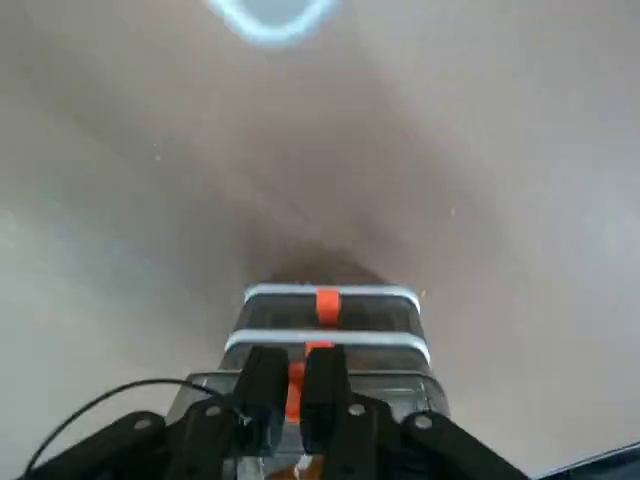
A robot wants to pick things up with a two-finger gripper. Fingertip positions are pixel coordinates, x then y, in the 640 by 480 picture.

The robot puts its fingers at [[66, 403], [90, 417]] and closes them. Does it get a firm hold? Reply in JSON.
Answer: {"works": true}

